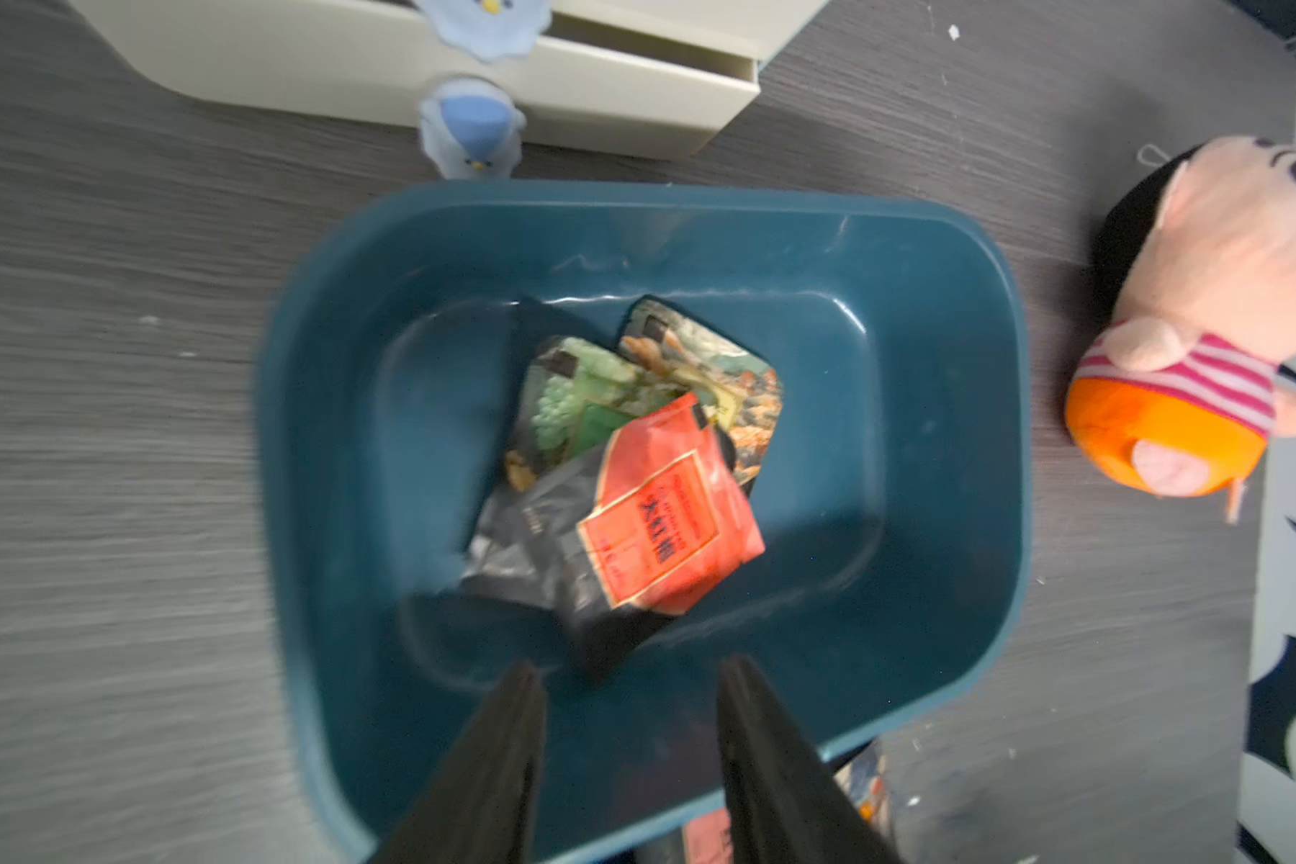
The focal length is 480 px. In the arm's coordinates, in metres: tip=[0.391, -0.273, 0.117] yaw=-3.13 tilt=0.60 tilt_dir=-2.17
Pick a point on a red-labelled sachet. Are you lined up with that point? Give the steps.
Red-labelled sachet: pixel (665, 516)
Spot straight below the gripper: (543, 587)
Gap right in the picture ≈ 0.037 m
Gap up in the picture ≈ 0.022 m
Picture right, in the arm's axes = (cos(yaw), sin(yaw)) = (cos(-3.13), sin(-3.13)) = (-1.000, -0.012)
Picture up, in the arm's axes = (-sin(yaw), cos(yaw)) = (0.012, -1.000)
Move = gap right × picture right + gap up × picture up = 0.037 × (-1.000, -0.012) + 0.022 × (0.012, -1.000) = (-0.037, -0.022) m
New position = tip + move = (0.391, -0.273) + (-0.037, -0.022) = (0.354, -0.295) m
Distance to move = √((-0.037)² + (-0.022)²) = 0.043 m
Lined up (within 0.02 m)? 0.043 ≥ 0.02, so no
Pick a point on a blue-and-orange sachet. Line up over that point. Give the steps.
Blue-and-orange sachet: pixel (732, 374)
Spot straight below the gripper: (543, 587)
Gap right in the picture ≈ 0.082 m
Gap up in the picture ≈ 0.068 m
Picture right, in the arm's axes = (cos(yaw), sin(yaw)) = (cos(-3.13), sin(-3.13)) = (-1.000, -0.012)
Picture up, in the arm's axes = (-sin(yaw), cos(yaw)) = (0.012, -1.000)
Move = gap right × picture right + gap up × picture up = 0.082 × (-1.000, -0.012) + 0.068 × (0.012, -1.000) = (-0.081, -0.069) m
New position = tip + move = (0.391, -0.273) + (-0.081, -0.069) = (0.310, -0.342) m
Distance to move = √((-0.081)² + (-0.069)²) = 0.106 m
Lined up before the move (within 0.02 m)? 0.106 ≥ 0.02, so no
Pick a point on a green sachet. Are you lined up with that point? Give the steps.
Green sachet: pixel (575, 397)
Spot straight below the gripper: (543, 587)
Gap right in the picture ≈ 0.013 m
Gap up in the picture ≈ 0.058 m
Picture right, in the arm's axes = (cos(yaw), sin(yaw)) = (cos(-3.13), sin(-3.13)) = (-1.000, -0.012)
Picture up, in the arm's axes = (-sin(yaw), cos(yaw)) = (0.012, -1.000)
Move = gap right × picture right + gap up × picture up = 0.013 × (-1.000, -0.012) + 0.058 × (0.012, -1.000) = (-0.012, -0.058) m
New position = tip + move = (0.391, -0.273) + (-0.012, -0.058) = (0.379, -0.331) m
Distance to move = √((-0.012)² + (-0.058)²) = 0.059 m
Lined up (within 0.02 m)? 0.059 ≥ 0.02, so no
